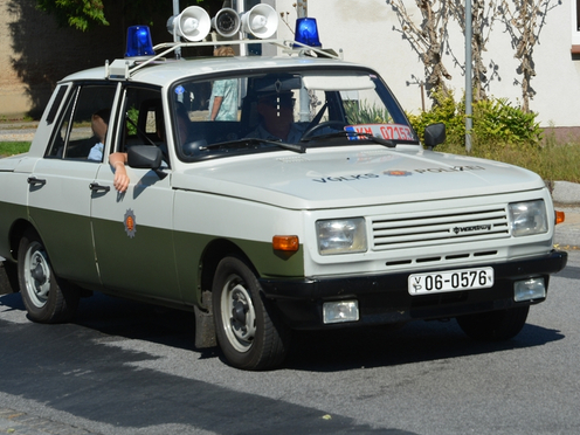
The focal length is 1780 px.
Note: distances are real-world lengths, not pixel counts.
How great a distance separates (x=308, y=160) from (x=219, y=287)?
1013mm

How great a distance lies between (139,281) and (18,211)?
2.13 meters

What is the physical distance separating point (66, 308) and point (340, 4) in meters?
16.3

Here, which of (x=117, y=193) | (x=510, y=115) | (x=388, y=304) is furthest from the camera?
(x=510, y=115)

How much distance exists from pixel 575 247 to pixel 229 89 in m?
7.51

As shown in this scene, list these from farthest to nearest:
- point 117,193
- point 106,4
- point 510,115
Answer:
point 106,4, point 510,115, point 117,193

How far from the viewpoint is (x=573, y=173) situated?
2204 centimetres

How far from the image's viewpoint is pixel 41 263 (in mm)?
13080

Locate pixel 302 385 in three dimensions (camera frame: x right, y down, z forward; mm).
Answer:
(67, 922, 9775)

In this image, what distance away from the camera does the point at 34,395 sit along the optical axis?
993 centimetres

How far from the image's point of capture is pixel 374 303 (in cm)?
952

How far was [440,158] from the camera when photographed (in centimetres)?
1115

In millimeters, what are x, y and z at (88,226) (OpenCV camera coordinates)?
(-1338, 58, 11810)

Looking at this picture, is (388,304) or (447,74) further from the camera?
(447,74)

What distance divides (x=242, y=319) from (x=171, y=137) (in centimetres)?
137

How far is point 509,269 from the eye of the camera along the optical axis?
32.4 ft

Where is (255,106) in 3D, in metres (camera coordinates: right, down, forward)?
(-0.22, -0.70, 11.22)

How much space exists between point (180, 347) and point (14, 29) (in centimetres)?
5051

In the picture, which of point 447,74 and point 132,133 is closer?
point 132,133

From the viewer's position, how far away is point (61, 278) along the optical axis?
1272 centimetres

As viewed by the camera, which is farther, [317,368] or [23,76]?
[23,76]

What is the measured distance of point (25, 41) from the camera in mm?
60893

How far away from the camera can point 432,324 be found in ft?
40.3
